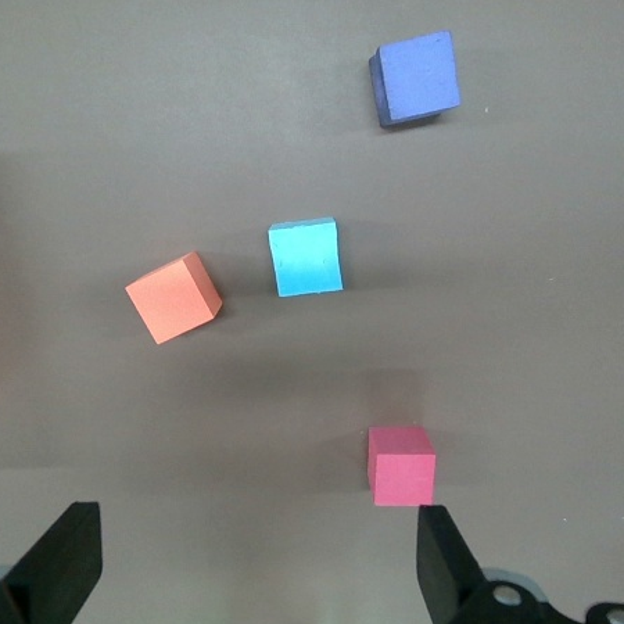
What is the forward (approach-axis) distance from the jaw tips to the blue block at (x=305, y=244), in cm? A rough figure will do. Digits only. 32
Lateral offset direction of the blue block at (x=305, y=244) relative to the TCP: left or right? right
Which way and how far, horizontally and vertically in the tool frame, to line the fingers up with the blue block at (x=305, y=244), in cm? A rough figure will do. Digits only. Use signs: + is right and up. [2, 10]
